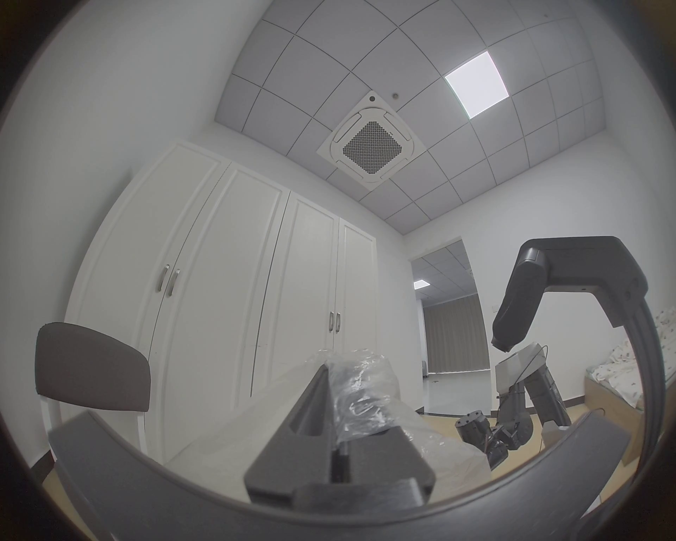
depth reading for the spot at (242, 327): 0.67 m
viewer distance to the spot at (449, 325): 5.97 m
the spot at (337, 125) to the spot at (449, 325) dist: 6.97 m
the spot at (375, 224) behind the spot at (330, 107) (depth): 1.32 m
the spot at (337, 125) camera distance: 1.60 m
